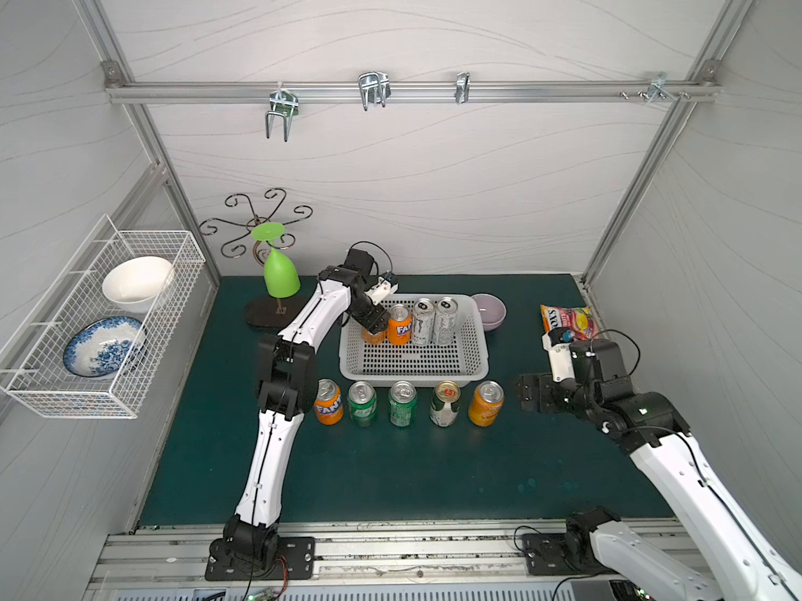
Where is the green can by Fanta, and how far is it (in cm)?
(403, 393), 86.3 cm
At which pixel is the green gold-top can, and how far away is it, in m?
(444, 410), 0.866 m
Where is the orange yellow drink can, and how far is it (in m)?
(487, 398), 0.875 m
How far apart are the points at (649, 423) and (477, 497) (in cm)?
43.9
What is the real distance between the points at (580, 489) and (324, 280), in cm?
70.1
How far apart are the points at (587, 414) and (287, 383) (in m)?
0.459
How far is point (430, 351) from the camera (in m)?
1.066
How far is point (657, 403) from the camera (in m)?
0.516
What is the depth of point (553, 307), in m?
1.140
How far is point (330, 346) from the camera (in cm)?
95.2
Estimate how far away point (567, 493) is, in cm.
84.2
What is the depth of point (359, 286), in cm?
81.0
